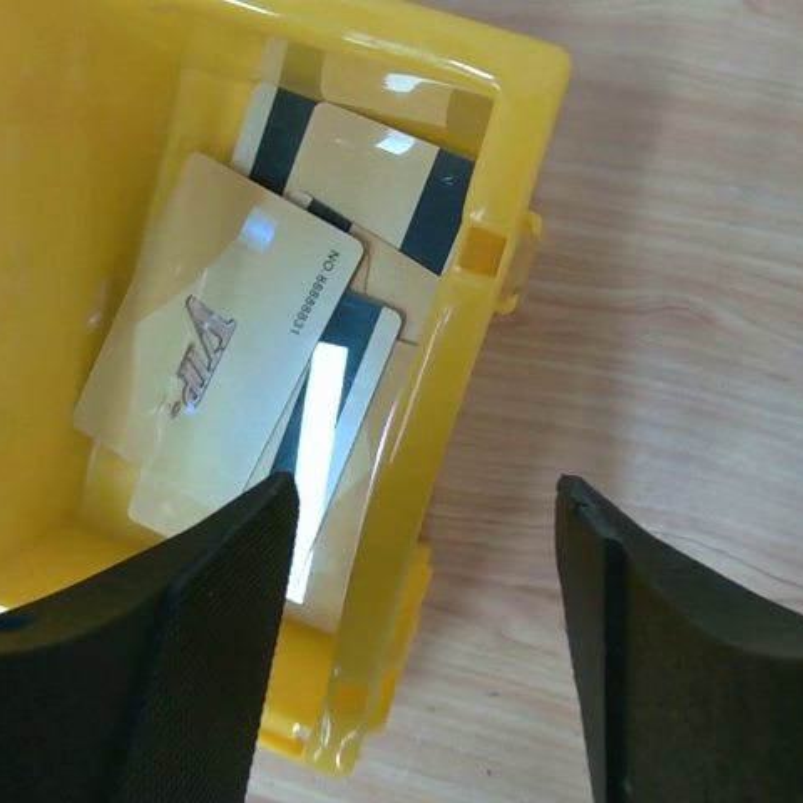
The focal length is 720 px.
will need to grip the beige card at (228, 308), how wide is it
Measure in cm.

roughly 5.4 cm

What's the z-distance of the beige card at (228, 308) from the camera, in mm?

193 mm from the camera.

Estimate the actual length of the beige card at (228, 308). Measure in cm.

I'd put the beige card at (228, 308) at 8.4 cm.

